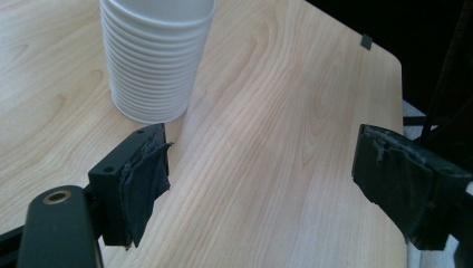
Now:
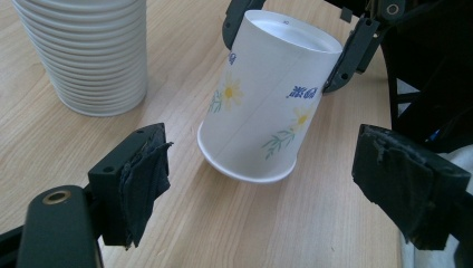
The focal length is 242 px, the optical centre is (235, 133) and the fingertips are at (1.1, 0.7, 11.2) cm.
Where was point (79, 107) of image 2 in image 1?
[131, 113]
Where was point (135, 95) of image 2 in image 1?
[179, 106]
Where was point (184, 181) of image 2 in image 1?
[221, 189]
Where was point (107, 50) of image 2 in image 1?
[164, 60]
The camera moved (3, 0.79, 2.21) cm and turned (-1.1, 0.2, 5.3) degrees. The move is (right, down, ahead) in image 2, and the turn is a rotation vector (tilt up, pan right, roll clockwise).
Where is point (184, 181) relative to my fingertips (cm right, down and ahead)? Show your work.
Same point in image 1: (221, 189)
Lens distortion: small
Without the rotation = (221, 189) rotated by (1.1, -0.2, -5.3) degrees = (225, 185)
Parallax in x = 225 - 184 = 41 px
Pixels from centre = 225 - 235 = -10 px
Depth = (focal length * move right - pixels from centre * move ahead) / parallax = (242 * 3 - (-10) * 2.21) / 41 = (726 - (-22.1)) / 41 = 748.1 / 41 = 18.2 cm
Right of the camera = (x - centre x) * depth / focal length = (184 - 235) * 18.2 / 242 = -3.8 cm
Down from the camera = (y - centre y) * depth / focal length = (181 - 133) * 18.2 / 242 = 3.6 cm
Offset = (right, down, depth) - fingertips = (-3.8, 3.6, 18.2) - (1.1, 0.7, 11.2) = (-4.9, 2.9, 7.0) cm
Between the fingers? no
